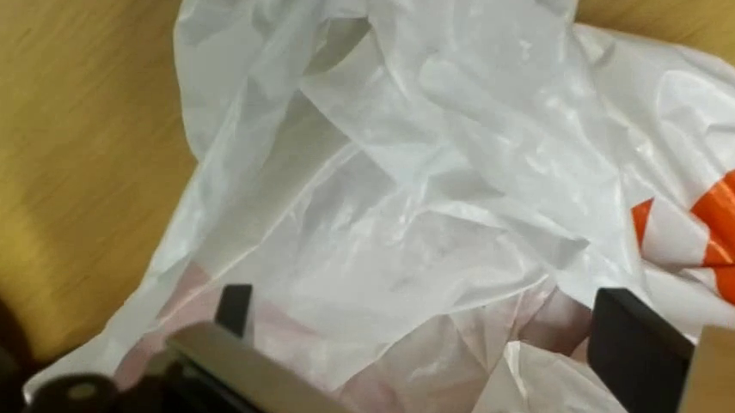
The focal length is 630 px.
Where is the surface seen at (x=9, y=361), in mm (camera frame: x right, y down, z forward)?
(-161, 69, 267)

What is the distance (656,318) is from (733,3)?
0.175 m

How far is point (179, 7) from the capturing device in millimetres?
246

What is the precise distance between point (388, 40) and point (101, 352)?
0.493 ft

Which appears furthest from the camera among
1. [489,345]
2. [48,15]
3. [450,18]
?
[489,345]

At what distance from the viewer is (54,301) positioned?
0.959 ft

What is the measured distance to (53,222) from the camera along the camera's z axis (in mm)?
277

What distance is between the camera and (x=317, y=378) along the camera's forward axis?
31.5 cm

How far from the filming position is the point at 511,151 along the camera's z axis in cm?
21.2

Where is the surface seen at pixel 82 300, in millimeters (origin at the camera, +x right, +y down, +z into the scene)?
(-138, 46, 293)

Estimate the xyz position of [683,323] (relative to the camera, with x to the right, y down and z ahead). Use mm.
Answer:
(114, 43, 240)

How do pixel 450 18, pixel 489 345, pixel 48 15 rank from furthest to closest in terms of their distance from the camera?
pixel 489 345, pixel 48 15, pixel 450 18

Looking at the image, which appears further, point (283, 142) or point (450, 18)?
point (283, 142)

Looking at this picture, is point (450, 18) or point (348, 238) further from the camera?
point (348, 238)

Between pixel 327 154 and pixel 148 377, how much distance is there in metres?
0.164

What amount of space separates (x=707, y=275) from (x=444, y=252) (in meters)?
0.100

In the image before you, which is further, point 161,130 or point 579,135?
point 161,130

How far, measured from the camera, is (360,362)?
317 millimetres

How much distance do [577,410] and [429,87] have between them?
0.511 ft

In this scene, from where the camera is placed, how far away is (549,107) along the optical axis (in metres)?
0.203

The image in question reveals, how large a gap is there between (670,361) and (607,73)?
12.4 cm

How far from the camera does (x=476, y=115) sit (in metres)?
0.212

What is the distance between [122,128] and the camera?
26.3 cm
